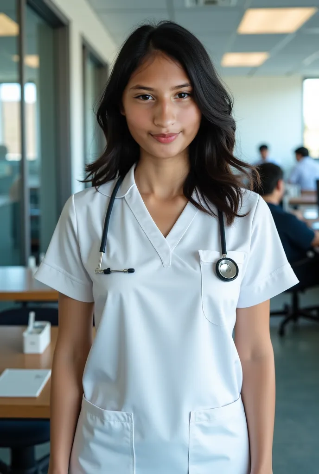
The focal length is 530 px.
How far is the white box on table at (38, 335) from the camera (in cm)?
166.3
